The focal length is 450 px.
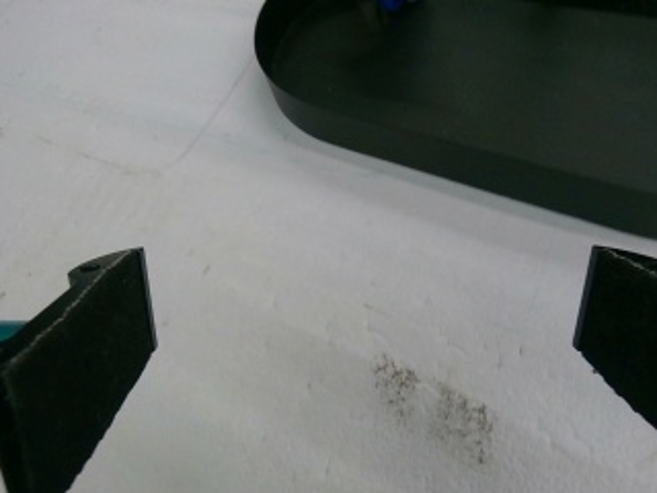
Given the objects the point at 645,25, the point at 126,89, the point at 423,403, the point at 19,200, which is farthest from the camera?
the point at 126,89

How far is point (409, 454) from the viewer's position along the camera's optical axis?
173 mm

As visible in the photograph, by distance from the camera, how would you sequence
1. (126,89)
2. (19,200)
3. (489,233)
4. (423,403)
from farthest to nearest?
(126,89) → (19,200) → (489,233) → (423,403)

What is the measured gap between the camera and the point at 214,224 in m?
0.240

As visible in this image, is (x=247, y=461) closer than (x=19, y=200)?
Yes

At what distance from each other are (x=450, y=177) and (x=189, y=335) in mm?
148

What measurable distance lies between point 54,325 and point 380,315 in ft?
0.499

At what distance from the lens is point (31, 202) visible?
27.6 centimetres

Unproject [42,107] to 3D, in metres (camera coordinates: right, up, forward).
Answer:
(-0.209, 0.101, 0.318)

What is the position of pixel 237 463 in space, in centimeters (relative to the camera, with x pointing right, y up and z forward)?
(-3.8, -9.0, 18.3)

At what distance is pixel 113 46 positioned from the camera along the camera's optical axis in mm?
332

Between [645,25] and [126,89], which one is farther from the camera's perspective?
[126,89]

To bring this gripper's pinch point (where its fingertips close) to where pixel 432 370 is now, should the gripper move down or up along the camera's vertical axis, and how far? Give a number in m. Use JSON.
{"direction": "down", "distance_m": 0.045}

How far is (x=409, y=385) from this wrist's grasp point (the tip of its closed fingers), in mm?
92

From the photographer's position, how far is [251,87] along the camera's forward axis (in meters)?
0.281

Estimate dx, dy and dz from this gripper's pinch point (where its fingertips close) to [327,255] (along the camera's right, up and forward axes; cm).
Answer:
(-0.6, 0.2, 10.6)

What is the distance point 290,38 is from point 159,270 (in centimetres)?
17.2

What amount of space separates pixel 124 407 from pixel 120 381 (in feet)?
0.474

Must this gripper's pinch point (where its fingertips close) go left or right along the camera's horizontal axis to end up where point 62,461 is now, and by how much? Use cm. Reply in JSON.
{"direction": "left", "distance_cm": 4.4}

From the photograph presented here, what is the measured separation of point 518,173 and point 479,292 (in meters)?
0.054

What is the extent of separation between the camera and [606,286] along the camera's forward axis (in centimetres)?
8.7

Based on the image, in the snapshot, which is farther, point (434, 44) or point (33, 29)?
point (33, 29)

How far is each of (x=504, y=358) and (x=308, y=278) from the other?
92 mm

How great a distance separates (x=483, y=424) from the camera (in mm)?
173

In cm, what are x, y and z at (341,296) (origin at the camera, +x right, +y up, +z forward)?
(0.6, -2.3, 20.7)

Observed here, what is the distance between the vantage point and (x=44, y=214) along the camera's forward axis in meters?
0.269

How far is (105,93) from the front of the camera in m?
0.310
